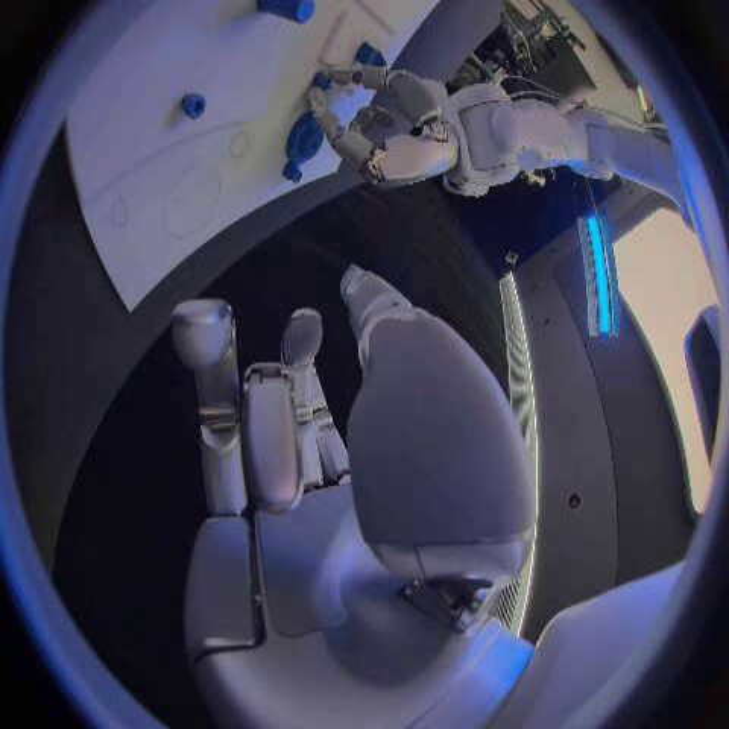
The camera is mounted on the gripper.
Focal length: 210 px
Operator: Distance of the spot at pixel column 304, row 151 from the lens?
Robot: 19.7 centimetres
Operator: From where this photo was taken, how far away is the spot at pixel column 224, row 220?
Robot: 18.5 centimetres
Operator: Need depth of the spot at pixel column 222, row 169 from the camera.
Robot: 13.3 centimetres
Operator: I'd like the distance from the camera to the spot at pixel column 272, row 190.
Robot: 22.7 centimetres
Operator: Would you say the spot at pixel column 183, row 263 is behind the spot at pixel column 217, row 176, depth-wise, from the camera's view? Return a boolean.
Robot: true
